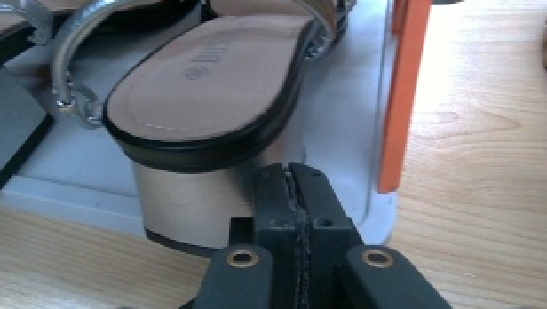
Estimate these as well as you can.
larger camera distance the spot at pixel (238, 286) or the spot at pixel (411, 25):
The spot at pixel (411, 25)
measured depth of the spot at pixel (125, 240):
14cm
the spot at pixel (485, 210) → the spot at pixel (515, 212) length:
1cm
the spot at pixel (231, 261) distance to camera:
7cm
shallower of the spot at pixel (329, 251) and the spot at pixel (515, 212):
The spot at pixel (329, 251)
the spot at pixel (485, 210) z-depth:
15cm
the spot at pixel (231, 261) / the spot at pixel (411, 25) distance:
10cm
3D distance between the spot at pixel (125, 240) and the spot at pixel (238, 286):
10cm
